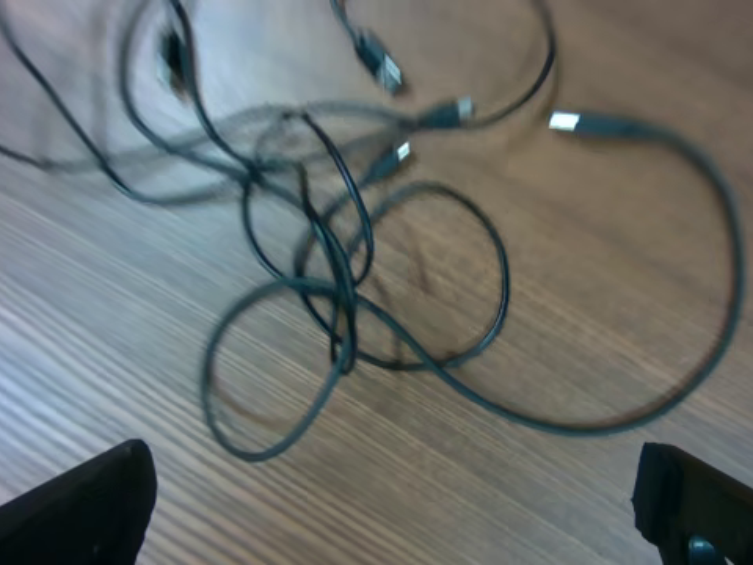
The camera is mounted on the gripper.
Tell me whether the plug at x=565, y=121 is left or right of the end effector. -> right
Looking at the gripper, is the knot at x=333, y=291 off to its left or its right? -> left
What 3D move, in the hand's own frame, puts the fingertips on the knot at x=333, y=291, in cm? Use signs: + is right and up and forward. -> -3.6, -4.2, 16.3
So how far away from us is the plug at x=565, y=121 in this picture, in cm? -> 25.8
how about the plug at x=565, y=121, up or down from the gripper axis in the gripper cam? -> up
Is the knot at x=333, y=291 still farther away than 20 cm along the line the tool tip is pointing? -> Nope
